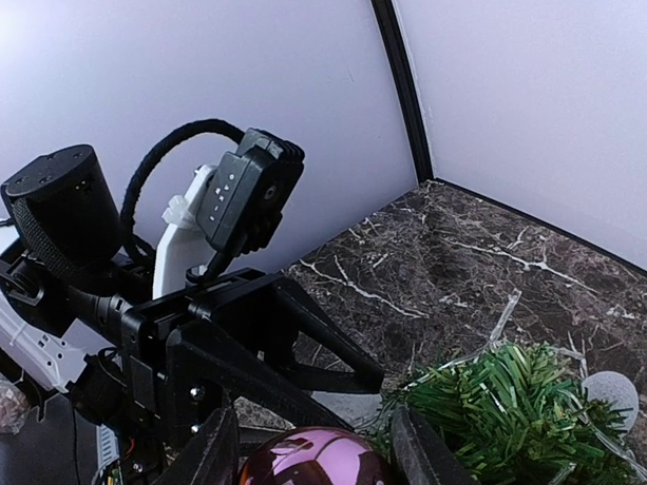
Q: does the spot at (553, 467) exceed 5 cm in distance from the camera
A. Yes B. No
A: A.
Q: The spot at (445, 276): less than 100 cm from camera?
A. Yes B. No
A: A.
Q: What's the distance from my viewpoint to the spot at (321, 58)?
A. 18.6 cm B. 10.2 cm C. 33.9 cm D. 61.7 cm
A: D.
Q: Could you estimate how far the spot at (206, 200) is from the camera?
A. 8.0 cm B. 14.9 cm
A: B.
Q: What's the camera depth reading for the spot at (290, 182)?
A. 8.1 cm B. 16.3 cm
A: B.
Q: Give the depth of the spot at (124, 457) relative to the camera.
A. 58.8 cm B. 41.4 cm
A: B.
